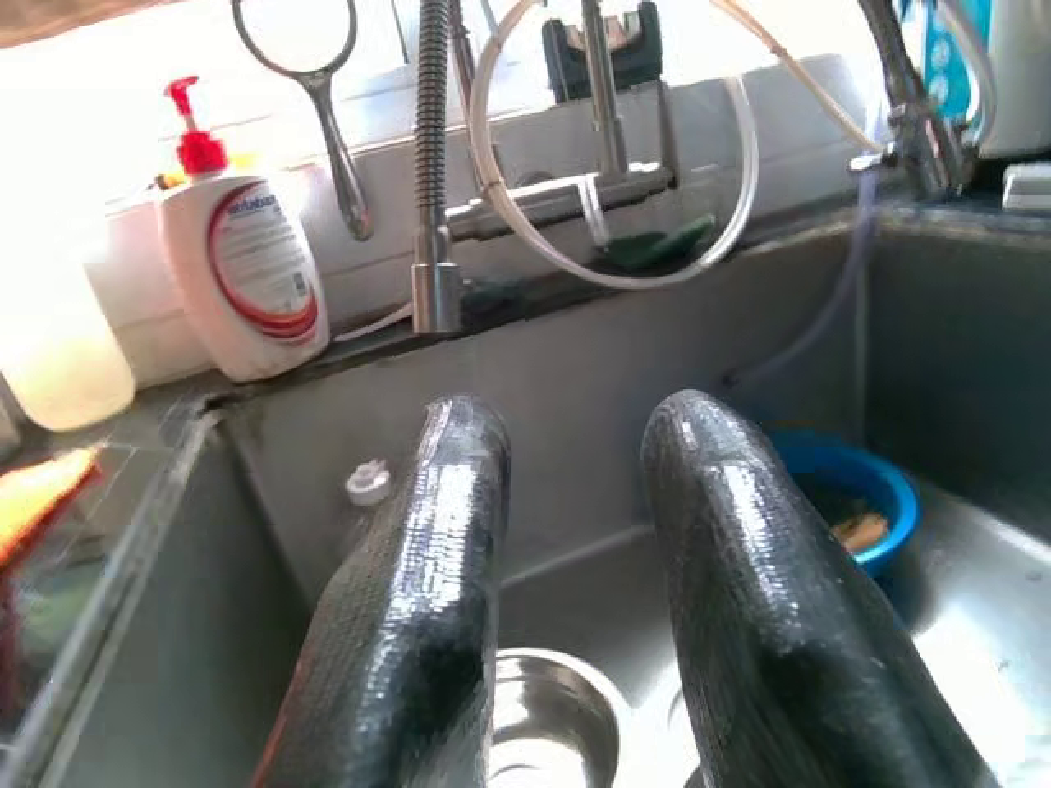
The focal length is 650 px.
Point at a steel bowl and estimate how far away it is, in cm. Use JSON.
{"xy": [560, 714], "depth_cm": 39.6}
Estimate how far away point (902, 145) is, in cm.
34.8
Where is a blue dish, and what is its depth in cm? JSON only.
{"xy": [841, 467], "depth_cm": 51.5}
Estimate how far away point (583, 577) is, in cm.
51.7
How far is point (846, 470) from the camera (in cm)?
51.2
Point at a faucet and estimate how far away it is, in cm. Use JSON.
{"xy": [931, 151], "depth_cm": 34.4}
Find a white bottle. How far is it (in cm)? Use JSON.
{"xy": [242, 266], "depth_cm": 41.2}
